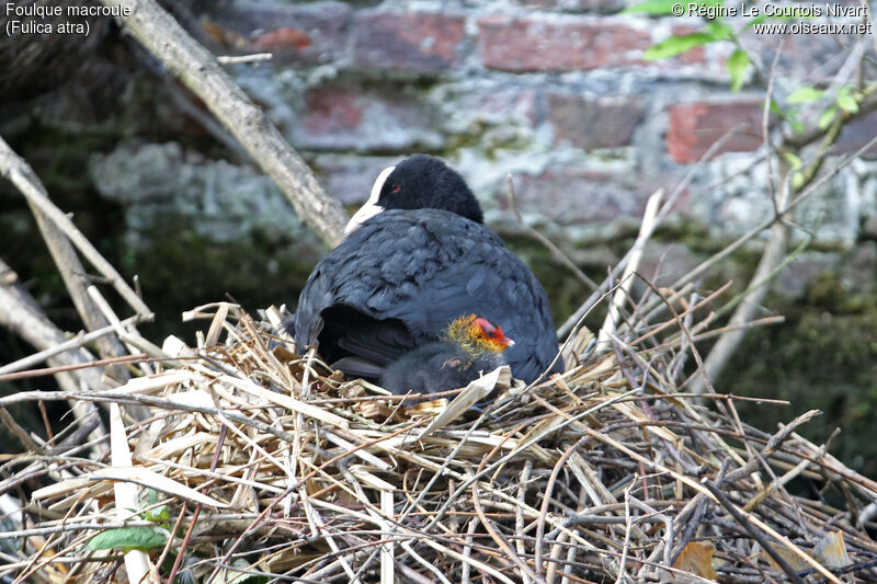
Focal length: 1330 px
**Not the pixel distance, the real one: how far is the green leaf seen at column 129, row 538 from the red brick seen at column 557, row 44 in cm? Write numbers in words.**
Seventy-nine centimetres

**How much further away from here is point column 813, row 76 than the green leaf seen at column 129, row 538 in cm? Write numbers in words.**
Fifty-three centimetres

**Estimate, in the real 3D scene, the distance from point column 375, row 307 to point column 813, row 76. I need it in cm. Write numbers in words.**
Sixty-eight centimetres

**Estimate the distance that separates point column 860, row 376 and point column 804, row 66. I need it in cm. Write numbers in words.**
Thirty-six centimetres

